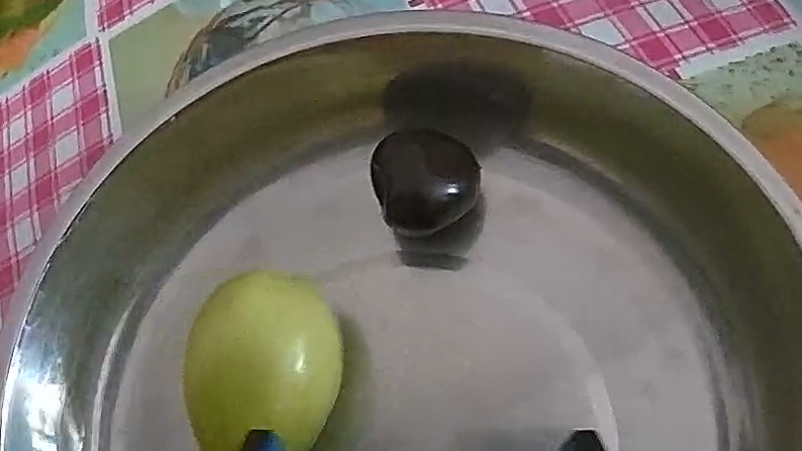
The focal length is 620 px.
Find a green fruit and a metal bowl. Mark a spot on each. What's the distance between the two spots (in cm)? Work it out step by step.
Green fruit: pixel (266, 341), depth ≈ 14.6 cm
Metal bowl: pixel (641, 286), depth ≈ 16.2 cm
Difference across the image ≈ 9.9 cm
Depth difference = 16.2 - 14.6 = 1.6 cm
Total distance = √(difference across the image² + depth difference²) = √(9.9² + 1.6²) = 10.0 cm
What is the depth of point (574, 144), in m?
0.17
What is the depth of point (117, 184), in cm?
16.8
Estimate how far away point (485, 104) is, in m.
0.17
